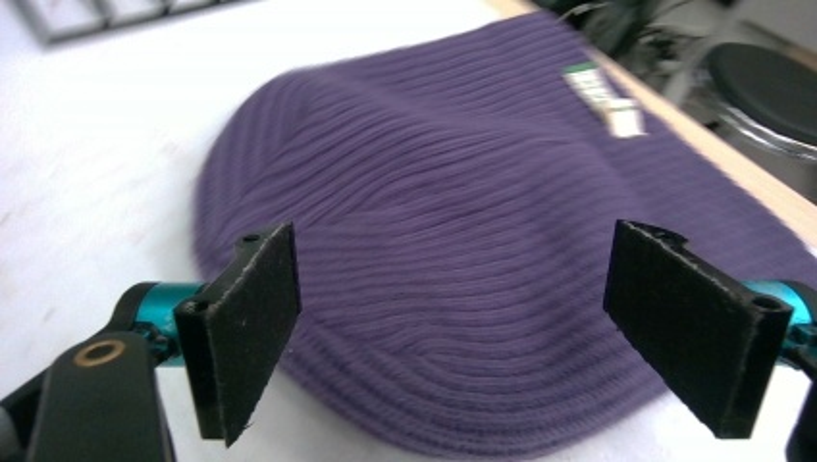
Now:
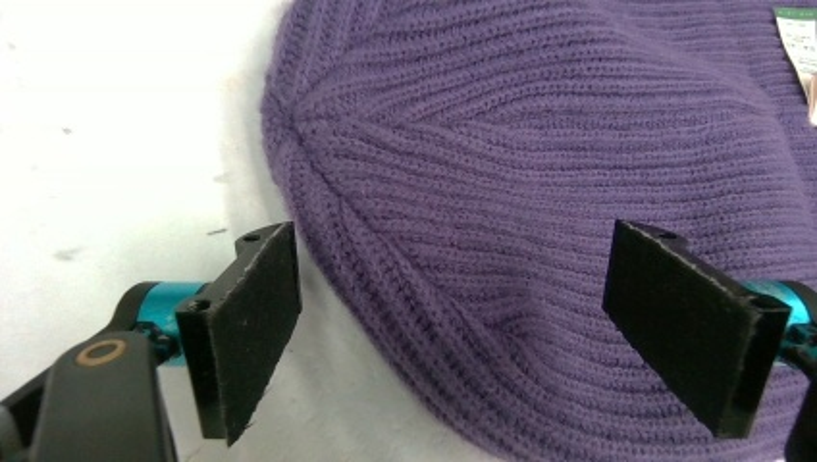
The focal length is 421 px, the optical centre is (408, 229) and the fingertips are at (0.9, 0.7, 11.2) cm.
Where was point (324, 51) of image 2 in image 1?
[227, 200]
